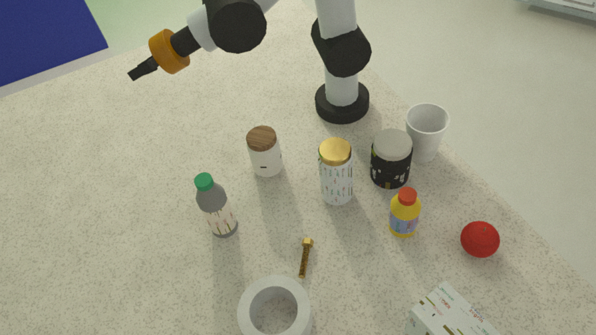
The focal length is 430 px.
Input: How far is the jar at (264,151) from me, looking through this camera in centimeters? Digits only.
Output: 81.7
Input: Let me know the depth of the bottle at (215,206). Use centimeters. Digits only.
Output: 72.3
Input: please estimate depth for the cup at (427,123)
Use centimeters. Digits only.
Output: 85.9
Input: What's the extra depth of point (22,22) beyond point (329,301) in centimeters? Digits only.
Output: 135.3
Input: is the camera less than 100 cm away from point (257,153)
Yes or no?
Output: Yes.
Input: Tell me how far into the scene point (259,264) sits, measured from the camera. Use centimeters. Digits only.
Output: 76.5
